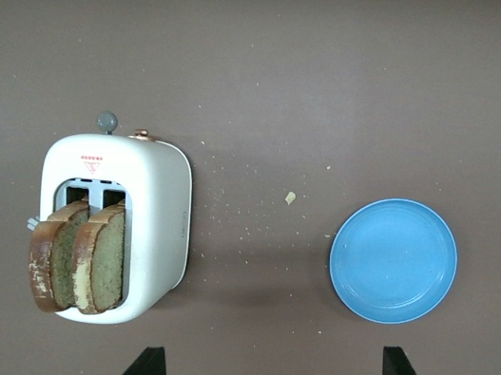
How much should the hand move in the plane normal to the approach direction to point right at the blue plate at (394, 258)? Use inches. It's 6.3 inches right and 1.7 inches down in the gripper's frame.
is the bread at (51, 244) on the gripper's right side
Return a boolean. false
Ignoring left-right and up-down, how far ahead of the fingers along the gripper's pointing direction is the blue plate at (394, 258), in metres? It's 0.418 metres.
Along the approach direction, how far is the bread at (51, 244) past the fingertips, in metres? I'd say 0.192 metres.
